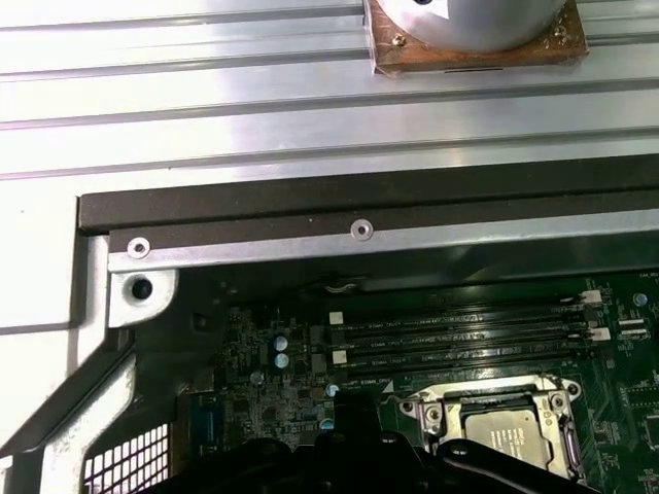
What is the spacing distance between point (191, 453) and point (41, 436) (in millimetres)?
126

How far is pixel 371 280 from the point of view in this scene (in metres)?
0.224

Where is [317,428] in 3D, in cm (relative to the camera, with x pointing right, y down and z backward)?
(-0.7, 9.6, -22.0)

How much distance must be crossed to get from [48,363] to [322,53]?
0.918 feet

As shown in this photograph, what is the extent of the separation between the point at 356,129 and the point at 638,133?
0.660 ft

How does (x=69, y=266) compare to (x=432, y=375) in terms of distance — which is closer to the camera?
(x=69, y=266)

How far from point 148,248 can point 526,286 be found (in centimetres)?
21.6

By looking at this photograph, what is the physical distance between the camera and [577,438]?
21.6 cm

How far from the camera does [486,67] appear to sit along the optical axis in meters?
0.296

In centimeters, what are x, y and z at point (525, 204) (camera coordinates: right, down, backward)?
(4.5, -1.1, -9.4)

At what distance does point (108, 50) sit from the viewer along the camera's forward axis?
0.973ft

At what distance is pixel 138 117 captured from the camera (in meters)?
0.285

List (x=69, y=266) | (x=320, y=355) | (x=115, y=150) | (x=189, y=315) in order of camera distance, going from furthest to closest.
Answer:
(x=115, y=150), (x=320, y=355), (x=189, y=315), (x=69, y=266)

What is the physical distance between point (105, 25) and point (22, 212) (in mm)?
285

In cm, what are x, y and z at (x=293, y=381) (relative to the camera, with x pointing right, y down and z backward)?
(-2.0, 7.2, -22.6)

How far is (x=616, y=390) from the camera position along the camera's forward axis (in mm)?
227

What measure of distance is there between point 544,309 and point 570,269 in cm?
2.8

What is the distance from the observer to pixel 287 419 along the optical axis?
0.724 ft

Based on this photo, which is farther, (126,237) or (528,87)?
(528,87)

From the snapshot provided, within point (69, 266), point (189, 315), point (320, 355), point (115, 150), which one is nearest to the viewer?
point (69, 266)

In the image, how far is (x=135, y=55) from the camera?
0.296 m

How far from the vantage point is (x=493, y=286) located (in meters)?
0.236

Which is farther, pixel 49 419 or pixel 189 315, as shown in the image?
pixel 189 315
